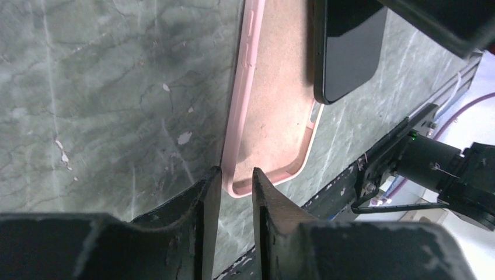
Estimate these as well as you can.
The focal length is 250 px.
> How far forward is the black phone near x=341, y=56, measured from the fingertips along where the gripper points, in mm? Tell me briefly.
Roughly 65 millimeters ahead of the tips.
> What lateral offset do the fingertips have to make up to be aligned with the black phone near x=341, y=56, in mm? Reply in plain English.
66 millimeters right to line up with the black phone near x=341, y=56.
